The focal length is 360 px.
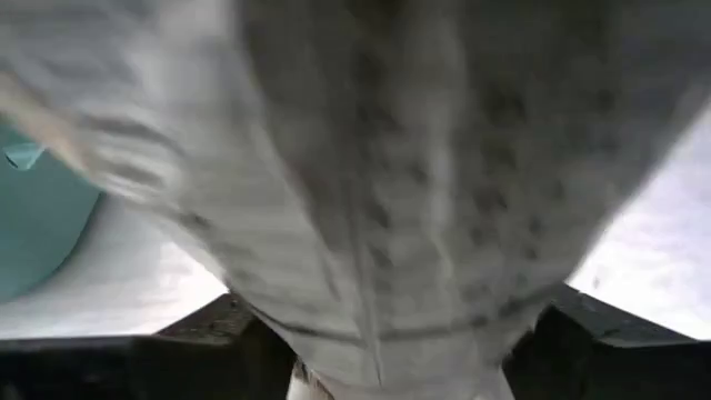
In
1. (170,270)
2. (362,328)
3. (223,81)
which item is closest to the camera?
(223,81)

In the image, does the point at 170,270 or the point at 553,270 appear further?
the point at 170,270

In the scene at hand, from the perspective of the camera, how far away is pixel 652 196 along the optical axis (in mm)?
108

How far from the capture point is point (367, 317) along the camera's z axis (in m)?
0.065

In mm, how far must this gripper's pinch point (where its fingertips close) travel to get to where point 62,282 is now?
113

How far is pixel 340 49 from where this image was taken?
4.1 centimetres

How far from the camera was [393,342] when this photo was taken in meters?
0.069

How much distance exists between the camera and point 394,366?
7.5cm

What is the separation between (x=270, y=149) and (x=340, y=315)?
0.034m

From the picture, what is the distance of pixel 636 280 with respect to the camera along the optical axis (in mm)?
97

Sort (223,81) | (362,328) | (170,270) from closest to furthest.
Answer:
(223,81)
(362,328)
(170,270)

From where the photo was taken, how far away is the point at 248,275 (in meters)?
0.064

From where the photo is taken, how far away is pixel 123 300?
115mm

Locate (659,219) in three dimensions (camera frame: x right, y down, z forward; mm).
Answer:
(88, 5, 104)

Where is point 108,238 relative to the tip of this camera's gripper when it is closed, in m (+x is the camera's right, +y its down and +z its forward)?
(-0.101, -0.006, 0.020)

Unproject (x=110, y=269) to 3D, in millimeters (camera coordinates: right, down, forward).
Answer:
(-85, 23, 122)

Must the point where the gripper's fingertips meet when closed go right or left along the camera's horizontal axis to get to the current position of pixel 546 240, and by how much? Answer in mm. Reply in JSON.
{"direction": "right", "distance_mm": 22}

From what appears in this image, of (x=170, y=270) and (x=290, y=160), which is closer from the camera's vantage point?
(x=290, y=160)

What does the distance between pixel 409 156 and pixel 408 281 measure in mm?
23

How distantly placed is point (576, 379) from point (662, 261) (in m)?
0.059

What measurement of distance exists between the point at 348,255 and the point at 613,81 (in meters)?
0.044

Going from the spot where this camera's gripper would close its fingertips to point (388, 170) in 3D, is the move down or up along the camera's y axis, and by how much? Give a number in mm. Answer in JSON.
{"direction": "up", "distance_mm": 24}

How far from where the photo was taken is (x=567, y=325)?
64 millimetres

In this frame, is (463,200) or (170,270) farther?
(170,270)

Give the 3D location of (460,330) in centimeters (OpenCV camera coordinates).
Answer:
(2.0, 2.5, 7.0)

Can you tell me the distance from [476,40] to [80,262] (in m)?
0.145
